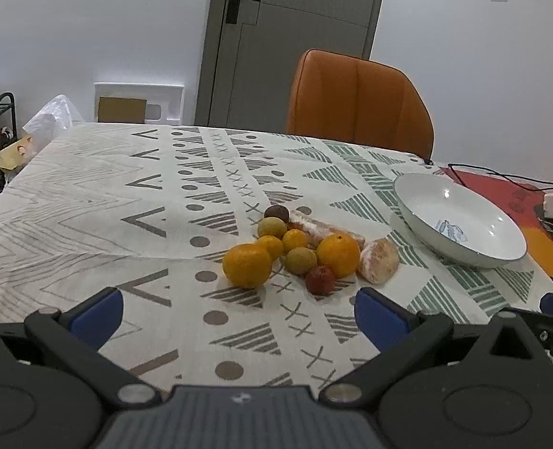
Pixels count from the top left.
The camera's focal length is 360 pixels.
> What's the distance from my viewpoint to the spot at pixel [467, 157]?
Around 1.173 m
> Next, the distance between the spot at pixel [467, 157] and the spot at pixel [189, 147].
Around 1.080 m
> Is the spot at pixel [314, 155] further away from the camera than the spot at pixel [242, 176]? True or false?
True
